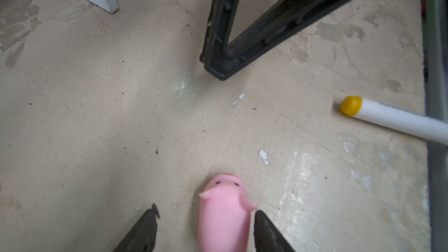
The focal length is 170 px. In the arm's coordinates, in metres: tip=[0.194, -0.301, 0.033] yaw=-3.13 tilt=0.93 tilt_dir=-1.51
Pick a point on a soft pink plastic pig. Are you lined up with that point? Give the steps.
Soft pink plastic pig: at (227, 206)
Going straight down, the gripper lands at: (204, 221)
Error right in the picture: about 0.013 m
Error up in the picture: about 0.007 m
Picture right, in the arm's axes = (cos(yaw), sin(yaw)) = (cos(-3.13), sin(-3.13)) = (-1.000, -0.012)
Picture up, in the arm's axes = (-sin(yaw), cos(yaw)) = (0.012, -1.000)
Move = error right * picture right + error up * picture up = 0.013 * (-1.000, -0.012) + 0.007 * (0.012, -1.000) = (-0.013, -0.007) m
Target = tip + move = (0.194, -0.301) + (-0.013, -0.007) = (0.181, -0.308) m
Distance to move = sqrt((-0.013)^2 + (-0.007)^2) = 0.015 m
Lined up (within 0.02 m)? 0.015 < 0.02, so yes
